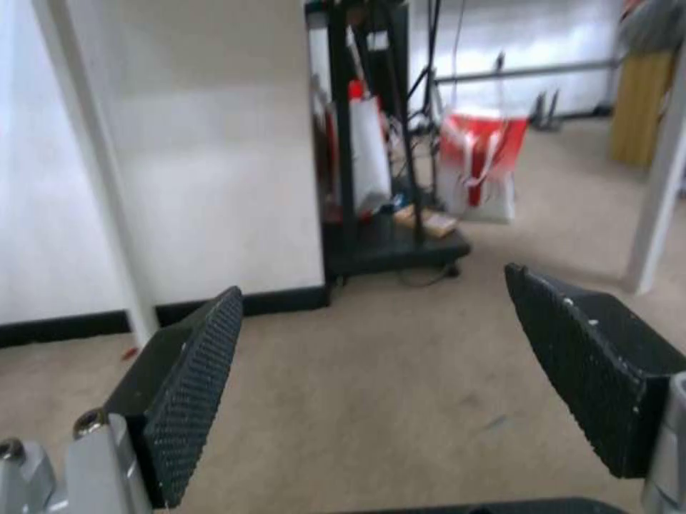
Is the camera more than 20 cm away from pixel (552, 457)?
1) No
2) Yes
2
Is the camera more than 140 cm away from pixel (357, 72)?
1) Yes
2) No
1
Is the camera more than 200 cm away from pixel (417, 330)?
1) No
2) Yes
1
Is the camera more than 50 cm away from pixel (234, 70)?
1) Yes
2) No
1
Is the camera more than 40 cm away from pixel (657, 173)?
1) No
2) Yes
2
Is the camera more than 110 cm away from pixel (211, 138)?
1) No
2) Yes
1
